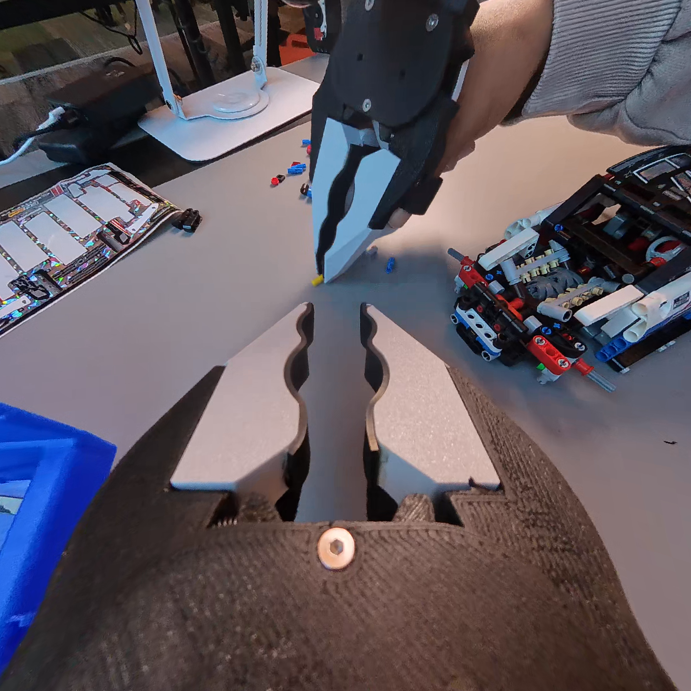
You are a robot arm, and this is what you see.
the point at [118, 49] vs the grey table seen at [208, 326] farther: point at [118, 49]
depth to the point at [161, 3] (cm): 255.7
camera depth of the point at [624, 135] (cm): 20.4
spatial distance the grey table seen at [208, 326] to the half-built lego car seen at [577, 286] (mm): 248
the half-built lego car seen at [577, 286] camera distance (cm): 19.6
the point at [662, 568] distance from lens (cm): 14.9
